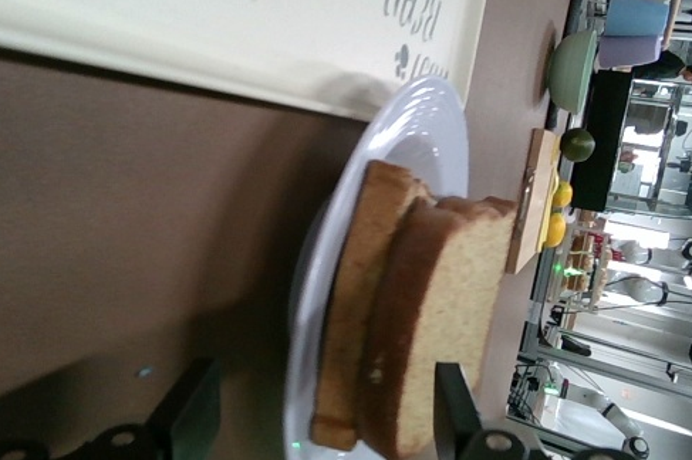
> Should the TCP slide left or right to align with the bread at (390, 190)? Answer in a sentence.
The bread at (390, 190) lies to the gripper's right.
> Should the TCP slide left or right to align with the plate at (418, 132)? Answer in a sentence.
The plate at (418, 132) lies to the gripper's right.
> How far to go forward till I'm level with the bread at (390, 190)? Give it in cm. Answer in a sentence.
Only counting the approach direction, the bread at (390, 190) is forward of the fingertip plane by 4.7 cm.
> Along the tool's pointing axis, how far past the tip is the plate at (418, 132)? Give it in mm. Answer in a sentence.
The along-axis distance from the fingertips to the plate at (418, 132) works out to 109 mm.
